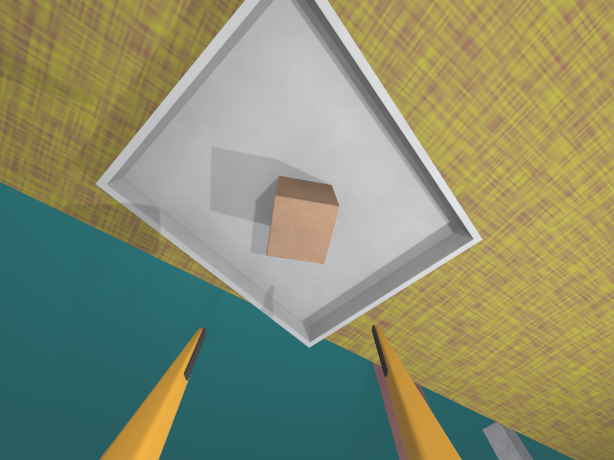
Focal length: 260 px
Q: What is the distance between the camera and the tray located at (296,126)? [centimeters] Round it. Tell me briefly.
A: Measured from the camera, the tray located at (296,126) is 26 centimeters away.
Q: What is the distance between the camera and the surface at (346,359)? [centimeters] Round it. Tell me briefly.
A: Measured from the camera, the surface at (346,359) is 162 centimeters away.
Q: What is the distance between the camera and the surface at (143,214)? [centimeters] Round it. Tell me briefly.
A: Measured from the camera, the surface at (143,214) is 26 centimeters away.
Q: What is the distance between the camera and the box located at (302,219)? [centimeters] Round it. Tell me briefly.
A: Measured from the camera, the box located at (302,219) is 23 centimeters away.
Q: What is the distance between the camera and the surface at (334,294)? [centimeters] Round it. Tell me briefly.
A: Measured from the camera, the surface at (334,294) is 35 centimeters away.
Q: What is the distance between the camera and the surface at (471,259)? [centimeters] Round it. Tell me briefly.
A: Measured from the camera, the surface at (471,259) is 34 centimeters away.
